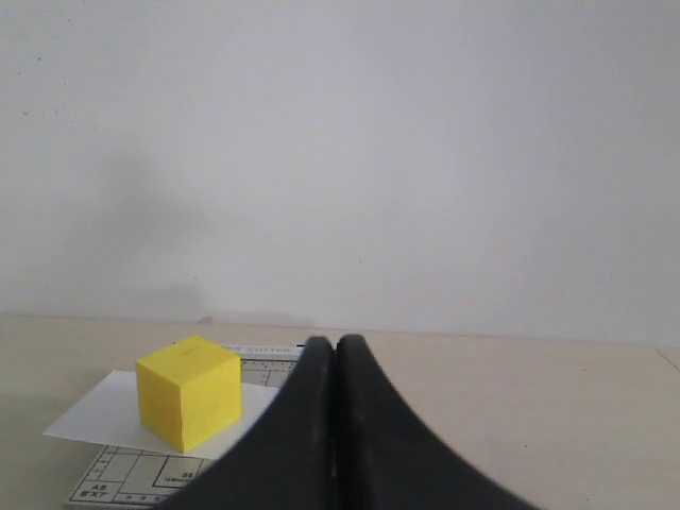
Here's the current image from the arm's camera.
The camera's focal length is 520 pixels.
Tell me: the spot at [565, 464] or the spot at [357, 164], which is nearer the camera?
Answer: The spot at [565, 464].
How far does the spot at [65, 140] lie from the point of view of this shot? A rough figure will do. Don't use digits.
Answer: Sixty-seven centimetres.
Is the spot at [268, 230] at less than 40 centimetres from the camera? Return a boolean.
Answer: False
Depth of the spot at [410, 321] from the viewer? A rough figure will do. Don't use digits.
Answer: Seventy-one centimetres.
